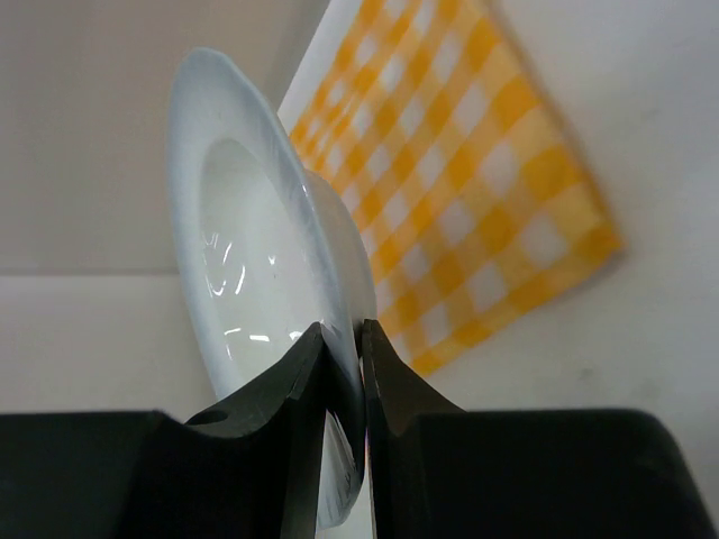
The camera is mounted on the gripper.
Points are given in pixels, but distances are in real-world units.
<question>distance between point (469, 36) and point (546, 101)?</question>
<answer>70 millimeters</answer>
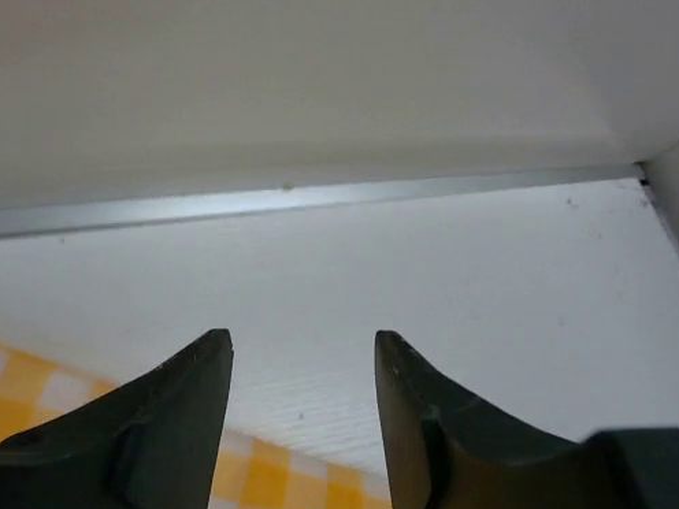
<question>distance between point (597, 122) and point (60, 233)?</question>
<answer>454 millimeters</answer>
